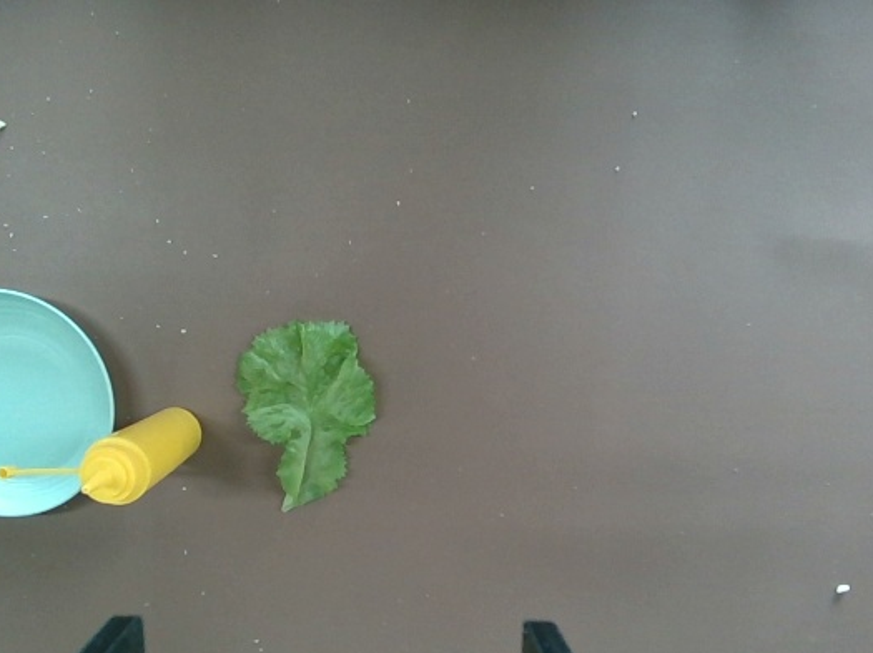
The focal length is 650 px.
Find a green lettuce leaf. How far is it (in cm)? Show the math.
Position in the image: (305, 386)
Endpoints: (282, 328), (340, 479)
Size in pixels = sqrt((340 - 282)^2 + (479 - 328)^2) = 162 px
Physical size: about 14.1 cm
Distance from the camera = focal length * physical size / size in pixels = 650 * 14.1 / 162 = 56.6 cm
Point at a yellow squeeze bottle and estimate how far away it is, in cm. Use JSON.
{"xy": [128, 461], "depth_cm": 42.7}
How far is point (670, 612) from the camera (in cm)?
59.4
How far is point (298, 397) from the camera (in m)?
0.560
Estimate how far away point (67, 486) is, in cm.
56.3
